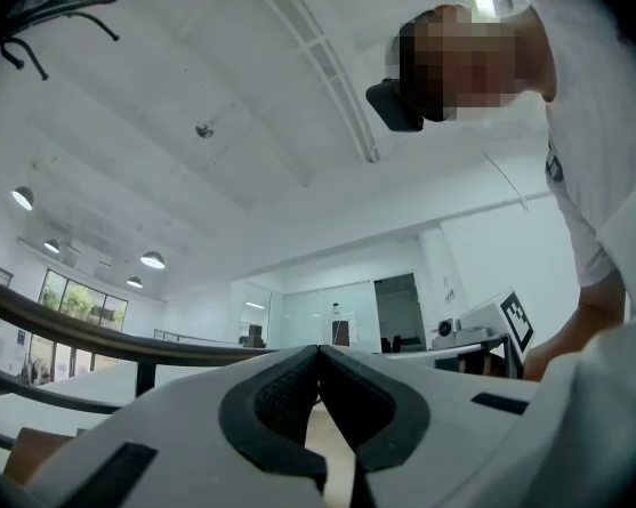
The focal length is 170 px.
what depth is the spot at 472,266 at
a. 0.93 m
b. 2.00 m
a
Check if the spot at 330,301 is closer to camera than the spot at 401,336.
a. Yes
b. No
a
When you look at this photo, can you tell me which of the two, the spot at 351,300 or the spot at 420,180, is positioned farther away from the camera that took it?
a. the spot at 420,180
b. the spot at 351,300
b
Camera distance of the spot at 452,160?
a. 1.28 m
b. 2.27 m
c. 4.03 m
a
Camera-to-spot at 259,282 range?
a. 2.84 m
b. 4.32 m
a
